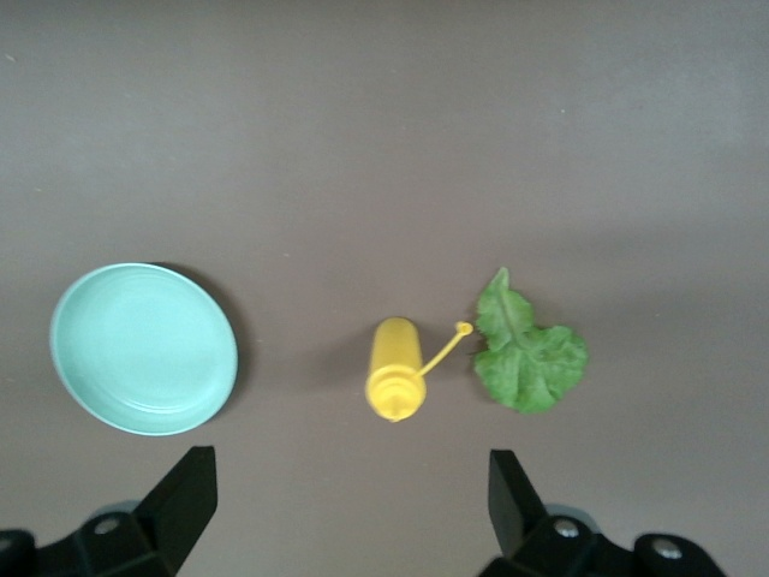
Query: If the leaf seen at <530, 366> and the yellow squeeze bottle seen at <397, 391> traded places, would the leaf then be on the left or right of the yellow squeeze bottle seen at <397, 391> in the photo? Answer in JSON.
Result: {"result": "left"}
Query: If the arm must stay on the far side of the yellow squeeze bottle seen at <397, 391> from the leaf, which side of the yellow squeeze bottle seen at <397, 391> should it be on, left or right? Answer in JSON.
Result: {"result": "left"}
